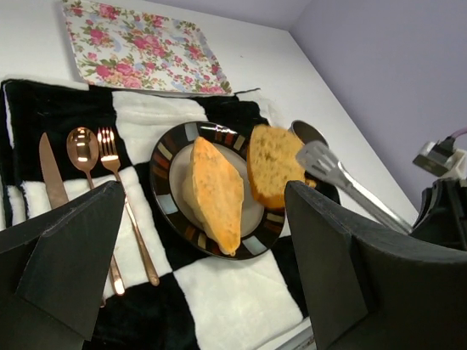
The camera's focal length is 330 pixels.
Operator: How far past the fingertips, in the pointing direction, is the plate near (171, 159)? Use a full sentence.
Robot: In the gripper's forward direction, the gap from the tips to the plate near (171, 159) measures 20.6 cm.
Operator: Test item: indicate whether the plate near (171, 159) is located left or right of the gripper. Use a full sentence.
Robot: In this image, the plate near (171, 159) sits on the gripper's left.
